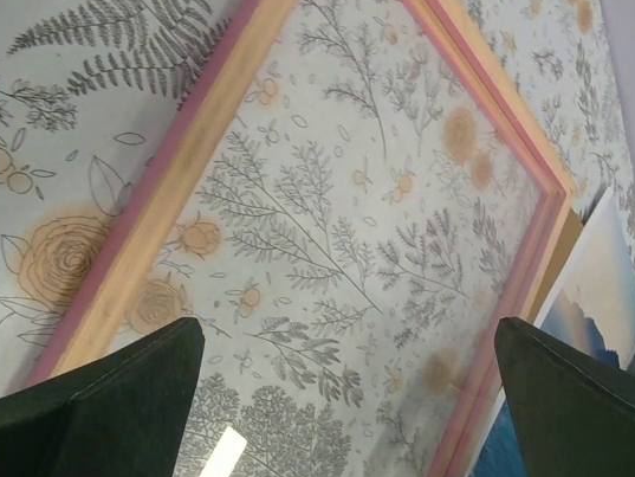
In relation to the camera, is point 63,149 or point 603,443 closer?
point 603,443

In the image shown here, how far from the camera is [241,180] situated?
262 mm

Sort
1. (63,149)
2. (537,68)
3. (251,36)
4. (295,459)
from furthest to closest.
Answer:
(537,68), (295,459), (251,36), (63,149)

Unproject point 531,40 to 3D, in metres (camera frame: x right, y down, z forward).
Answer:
(0.174, -0.160, 0.404)

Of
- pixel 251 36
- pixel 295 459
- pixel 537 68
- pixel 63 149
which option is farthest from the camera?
pixel 537 68

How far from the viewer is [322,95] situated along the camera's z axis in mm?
286

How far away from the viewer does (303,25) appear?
10.71 inches

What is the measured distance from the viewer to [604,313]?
0.59 m

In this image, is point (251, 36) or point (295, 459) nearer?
point (251, 36)

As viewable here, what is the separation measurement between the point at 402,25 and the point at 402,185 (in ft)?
0.32

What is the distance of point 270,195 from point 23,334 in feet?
0.42

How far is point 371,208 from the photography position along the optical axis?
0.32 metres

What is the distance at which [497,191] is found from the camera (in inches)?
15.96

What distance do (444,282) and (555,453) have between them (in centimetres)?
28.3

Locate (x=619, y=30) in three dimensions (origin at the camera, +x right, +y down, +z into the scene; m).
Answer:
(0.293, -0.202, 0.475)

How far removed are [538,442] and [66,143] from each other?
201 mm

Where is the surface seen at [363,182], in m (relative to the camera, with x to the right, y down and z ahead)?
(0.029, -0.034, 0.314)

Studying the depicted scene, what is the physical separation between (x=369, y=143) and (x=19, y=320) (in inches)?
8.01

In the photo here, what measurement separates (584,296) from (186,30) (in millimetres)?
497

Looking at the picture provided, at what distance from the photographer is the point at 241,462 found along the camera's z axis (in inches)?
11.30

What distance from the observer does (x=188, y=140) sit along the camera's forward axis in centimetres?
23.0

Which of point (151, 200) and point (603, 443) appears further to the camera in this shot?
point (151, 200)

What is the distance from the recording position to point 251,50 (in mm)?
242
